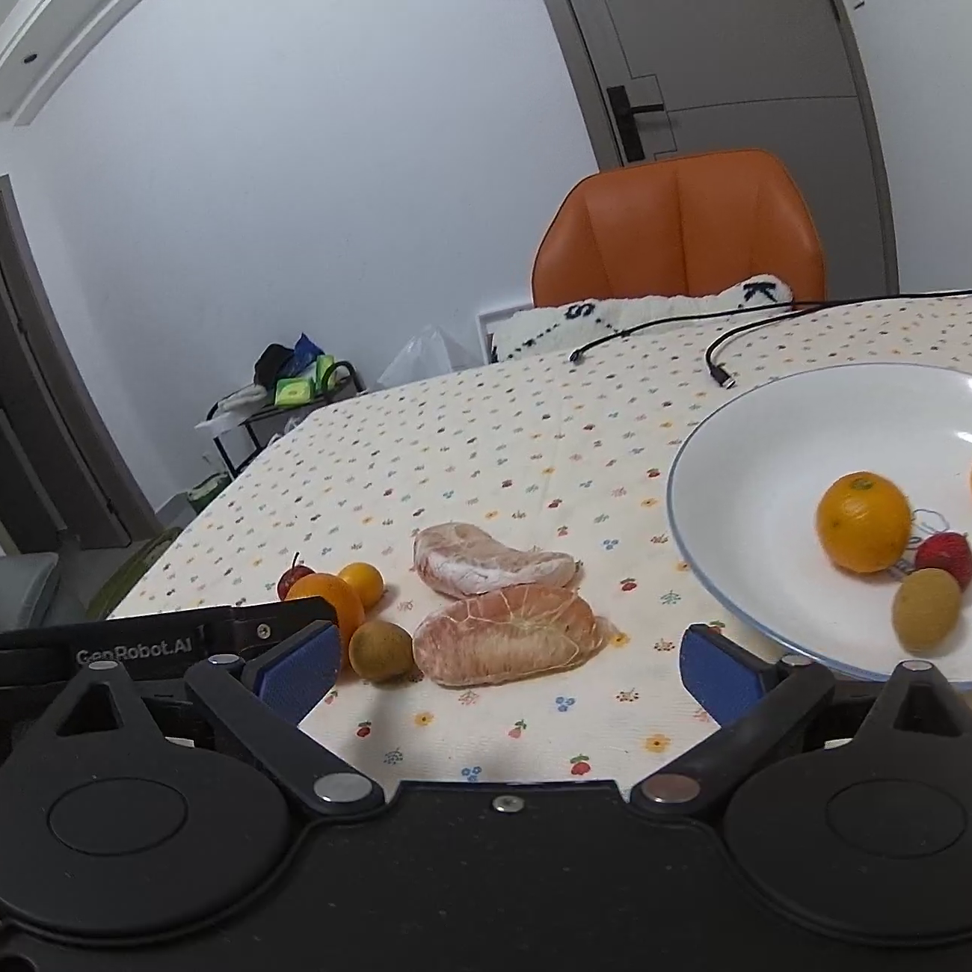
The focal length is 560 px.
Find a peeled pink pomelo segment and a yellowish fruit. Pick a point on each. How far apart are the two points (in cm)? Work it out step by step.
Peeled pink pomelo segment: at (527, 629), depth ≈ 20.7 cm
Yellowish fruit: at (863, 514), depth ≈ 17.0 cm
Gap in the image plane ≈ 12.6 cm
Depth gap = 20.7 − 17.0 = 3.7 cm
Straight-line distance = √(gap in the image plane² + depth gap²) = √(12.6² + 3.7²) = 13.1 cm
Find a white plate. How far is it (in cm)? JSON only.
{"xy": [751, 474], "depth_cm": 23.8}
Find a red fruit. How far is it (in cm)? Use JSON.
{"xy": [946, 552], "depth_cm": 14.8}
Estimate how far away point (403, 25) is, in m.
1.23
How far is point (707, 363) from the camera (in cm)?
38.5
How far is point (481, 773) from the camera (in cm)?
17.3
